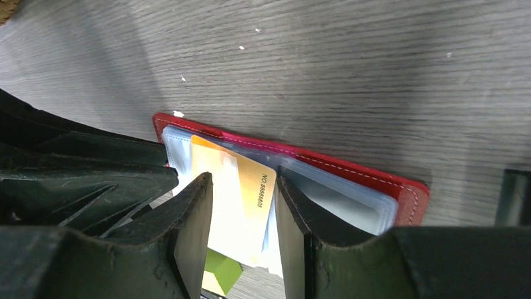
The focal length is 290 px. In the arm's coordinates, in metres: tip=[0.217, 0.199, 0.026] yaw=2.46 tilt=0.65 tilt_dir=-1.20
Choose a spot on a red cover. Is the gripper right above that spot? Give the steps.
Red cover: pixel (407, 190)
Going straight down, the gripper lands at: (251, 174)
Offset right in the image ~ 0.071 m
Offset up in the image ~ 0.017 m (as if seen from straight overhead; perspective puts the point's pixel below the landing spot)
Image right, in the arm's axes = (cos(yaw), sin(yaw)) = (cos(2.46), sin(2.46)) = (-0.777, 0.630)
Image up, in the arm's axes = (-sin(yaw), cos(yaw)) = (-0.630, -0.777)
Move = offset right * image right + offset up * image up = 0.071 * (-0.777, 0.630) + 0.017 * (-0.630, -0.777) = (-0.066, 0.032) m
New position = tip + move = (0.217, 0.199) + (-0.066, 0.032) = (0.151, 0.231) m
Length of the move = sqrt((-0.066)**2 + 0.032**2) = 0.073 m
Lined up (within 0.02 m)? 0.073 >= 0.02, so no
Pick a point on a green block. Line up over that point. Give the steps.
Green block: pixel (223, 269)
Going straight down, the gripper lands at: (251, 174)
Offset right in the image ~ -0.022 m
Offset up in the image ~ -0.097 m
Image right, in the arm's axes = (cos(yaw), sin(yaw)) = (cos(2.46), sin(2.46)) = (-0.777, 0.630)
Image up, in the arm's axes = (-sin(yaw), cos(yaw)) = (-0.630, -0.777)
Move = offset right * image right + offset up * image up = -0.022 * (-0.777, 0.630) + (-0.097) * (-0.630, -0.777) = (0.078, 0.062) m
New position = tip + move = (0.217, 0.199) + (0.078, 0.062) = (0.295, 0.261) m
Length of the move = sqrt(0.078**2 + 0.062**2) = 0.100 m
Lined up already (within 0.02 m)? 0.100 >= 0.02, so no
